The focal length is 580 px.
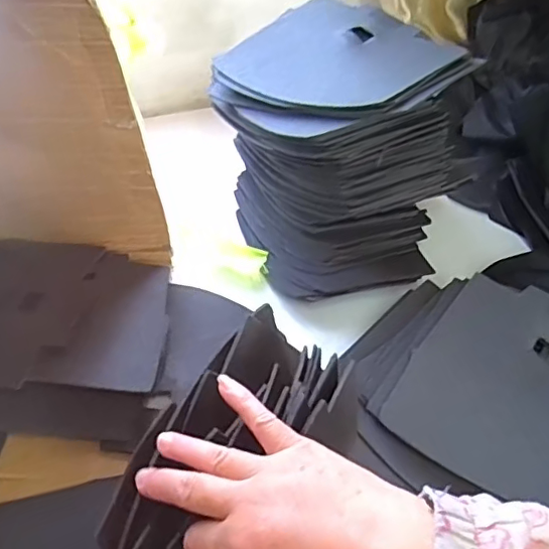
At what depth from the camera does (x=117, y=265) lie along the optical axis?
0.673 meters

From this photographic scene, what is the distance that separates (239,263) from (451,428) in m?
0.318

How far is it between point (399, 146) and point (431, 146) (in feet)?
0.151

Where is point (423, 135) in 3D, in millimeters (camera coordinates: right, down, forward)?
(156, -145, 594)

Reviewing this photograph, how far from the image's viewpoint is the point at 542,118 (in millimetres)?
755

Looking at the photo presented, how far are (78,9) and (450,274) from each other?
45.1 centimetres

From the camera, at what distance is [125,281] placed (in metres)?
0.654

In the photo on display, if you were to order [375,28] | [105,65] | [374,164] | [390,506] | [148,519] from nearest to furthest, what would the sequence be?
[390,506]
[148,519]
[105,65]
[374,164]
[375,28]

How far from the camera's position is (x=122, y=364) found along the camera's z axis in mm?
576

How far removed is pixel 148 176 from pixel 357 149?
8.76 inches

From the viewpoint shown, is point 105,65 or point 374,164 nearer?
point 105,65

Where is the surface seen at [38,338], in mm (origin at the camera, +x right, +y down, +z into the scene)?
(-229, 62, 566)

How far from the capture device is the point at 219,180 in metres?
0.821

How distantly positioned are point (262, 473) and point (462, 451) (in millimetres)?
274

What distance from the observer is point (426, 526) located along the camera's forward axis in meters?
0.277

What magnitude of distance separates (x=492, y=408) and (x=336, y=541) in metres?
0.303

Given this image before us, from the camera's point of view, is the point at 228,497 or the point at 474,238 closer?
the point at 228,497

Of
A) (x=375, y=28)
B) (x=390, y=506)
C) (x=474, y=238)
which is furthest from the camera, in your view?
(x=474, y=238)

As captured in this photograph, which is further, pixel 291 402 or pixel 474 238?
pixel 474 238

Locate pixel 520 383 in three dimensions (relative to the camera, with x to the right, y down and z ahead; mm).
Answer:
(227, 100, 535)

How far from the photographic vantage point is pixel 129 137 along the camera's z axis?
580mm

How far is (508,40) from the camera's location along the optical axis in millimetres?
848

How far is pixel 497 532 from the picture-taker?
26.6cm
